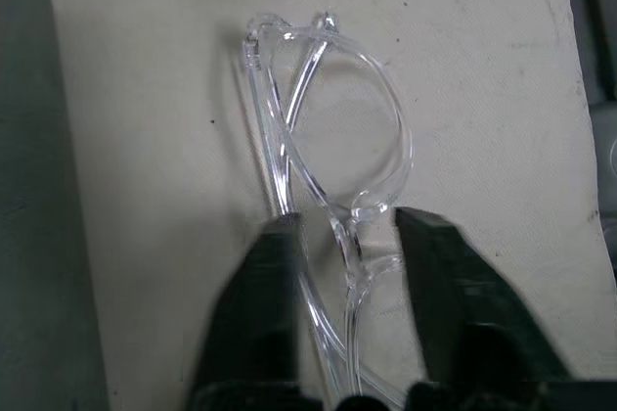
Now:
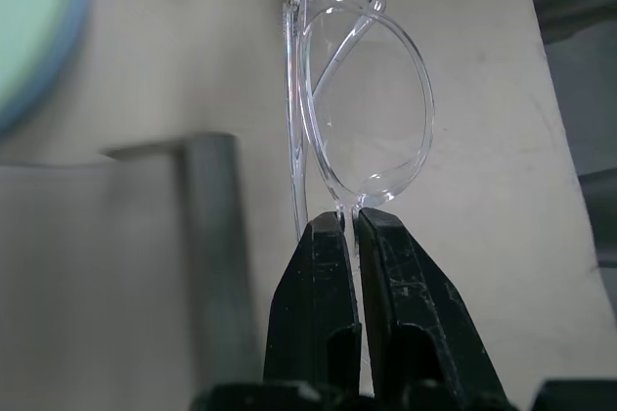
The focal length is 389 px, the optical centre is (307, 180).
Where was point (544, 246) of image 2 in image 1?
[536, 183]
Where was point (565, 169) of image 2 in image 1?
[570, 75]
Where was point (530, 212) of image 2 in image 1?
[521, 136]
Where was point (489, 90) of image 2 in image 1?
out of view
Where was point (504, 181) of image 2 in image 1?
[488, 88]
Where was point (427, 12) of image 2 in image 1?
out of view
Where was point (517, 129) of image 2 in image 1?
[510, 11]
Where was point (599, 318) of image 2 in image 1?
[596, 280]
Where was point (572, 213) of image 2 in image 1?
[574, 138]
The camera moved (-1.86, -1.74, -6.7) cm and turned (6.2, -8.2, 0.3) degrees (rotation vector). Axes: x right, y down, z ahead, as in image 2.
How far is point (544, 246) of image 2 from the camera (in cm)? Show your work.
Same point in image 1: (536, 183)
Lens distortion: small
Without the rotation = (536, 183) rotated by (-6.2, 8.2, -0.3) degrees = (621, 226)
Parallax in x = 621 - 544 = 77 px
Pixels from centre = 621 - 307 = 314 px
Depth = (focal length * move right - pixels from centre * move ahead) / parallax = (389 * (-1.86) - 314 * (-6.7)) / 77 = (-723.54 - (-2103.8)) / 77 = 1380.26 / 77 = 17.9 cm
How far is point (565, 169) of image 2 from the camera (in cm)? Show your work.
Same point in image 1: (570, 75)
Lens distortion: small
Without the rotation = (570, 75) rotated by (-6.2, 8.2, -0.3) degrees = (652, 108)
Parallax in x = 652 - 565 = 87 px
Pixels from centre = 652 - 307 = 345 px
Depth = (focal length * move right - pixels from centre * move ahead) / parallax = (389 * (-1.86) - 345 * (-6.7)) / 87 = (-723.54 - (-2311.5)) / 87 = 1587.96 / 87 = 18.3 cm
